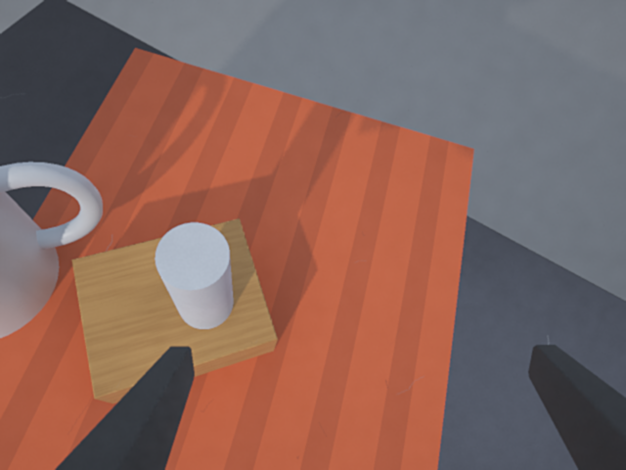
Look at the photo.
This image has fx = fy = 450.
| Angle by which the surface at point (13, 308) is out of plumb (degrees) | 0 |
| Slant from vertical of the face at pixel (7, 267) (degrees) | 0 |
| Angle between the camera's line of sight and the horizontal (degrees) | 65 |
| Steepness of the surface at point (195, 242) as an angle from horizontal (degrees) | 0 |
